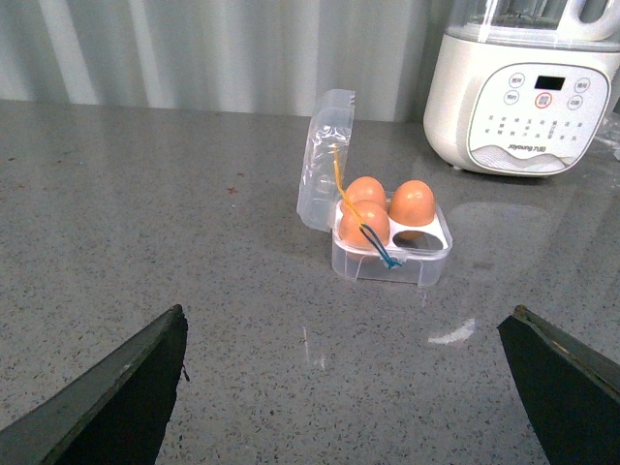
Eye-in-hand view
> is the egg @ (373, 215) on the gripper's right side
Yes
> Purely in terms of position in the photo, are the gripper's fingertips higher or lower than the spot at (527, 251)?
The gripper's fingertips are lower in the photo.
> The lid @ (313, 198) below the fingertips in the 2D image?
No.
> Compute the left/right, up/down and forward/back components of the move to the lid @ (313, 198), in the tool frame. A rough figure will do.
Go 1 cm to the left, 6 cm down and 22 cm forward.
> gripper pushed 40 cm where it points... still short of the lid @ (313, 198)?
No
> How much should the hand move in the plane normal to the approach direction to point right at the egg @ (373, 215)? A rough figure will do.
The alignment correction needed for the egg @ (373, 215) in gripper coordinates is 4 cm to the right and 7 cm down.
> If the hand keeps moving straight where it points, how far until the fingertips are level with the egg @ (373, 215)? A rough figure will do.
20 cm in the pointing direction.
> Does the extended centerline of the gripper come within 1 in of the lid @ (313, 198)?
No
